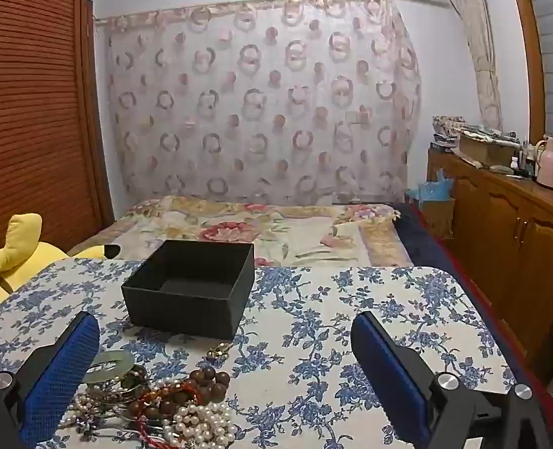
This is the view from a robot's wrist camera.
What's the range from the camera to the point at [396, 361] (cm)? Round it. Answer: 8
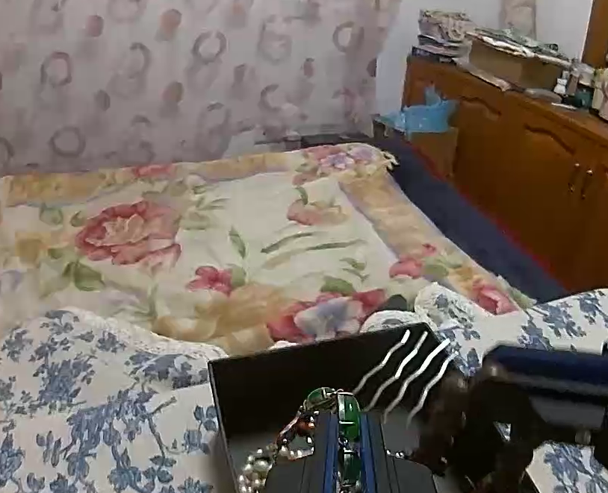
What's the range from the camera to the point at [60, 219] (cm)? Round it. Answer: 105
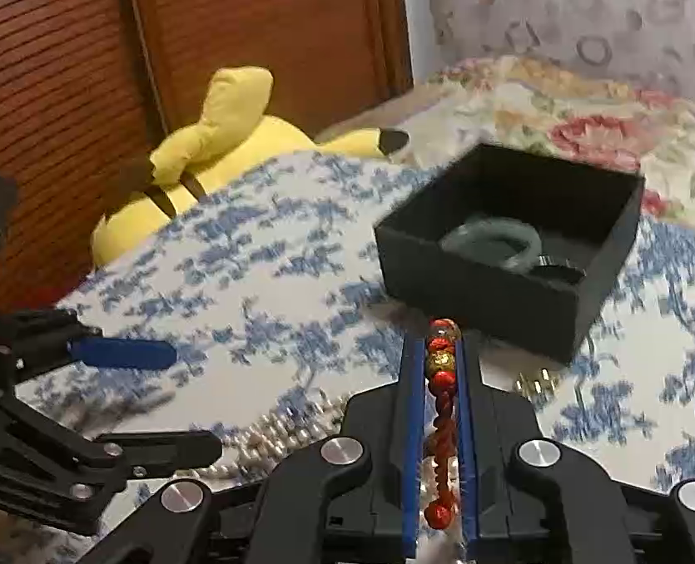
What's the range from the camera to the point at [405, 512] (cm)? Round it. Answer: 7
